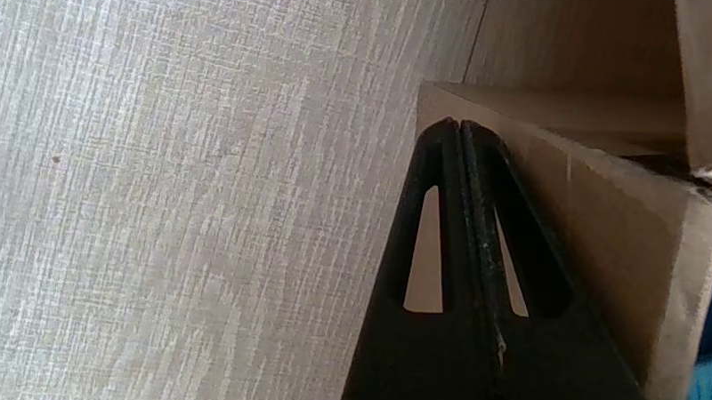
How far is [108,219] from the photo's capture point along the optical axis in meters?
0.184

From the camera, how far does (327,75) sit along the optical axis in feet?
0.606

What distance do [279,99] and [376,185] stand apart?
1.74 inches

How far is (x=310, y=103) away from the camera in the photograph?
186mm

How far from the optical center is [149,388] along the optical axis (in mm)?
203

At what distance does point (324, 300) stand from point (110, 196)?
0.077m

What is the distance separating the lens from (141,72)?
173 mm

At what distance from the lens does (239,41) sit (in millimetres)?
176

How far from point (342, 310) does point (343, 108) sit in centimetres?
7.3

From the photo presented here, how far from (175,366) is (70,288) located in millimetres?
42

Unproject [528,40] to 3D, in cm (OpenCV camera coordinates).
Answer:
(6.1, -5.7, 19.7)

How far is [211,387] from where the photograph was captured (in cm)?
20.8

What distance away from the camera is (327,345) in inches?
8.39

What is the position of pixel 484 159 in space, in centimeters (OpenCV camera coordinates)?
(2.6, -0.8, 11.4)

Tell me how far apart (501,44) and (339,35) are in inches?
2.26

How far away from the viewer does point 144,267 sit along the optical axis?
19.0 cm

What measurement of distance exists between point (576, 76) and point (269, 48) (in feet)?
0.365

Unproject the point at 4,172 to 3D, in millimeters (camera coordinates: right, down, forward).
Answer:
(-100, -8, 174)
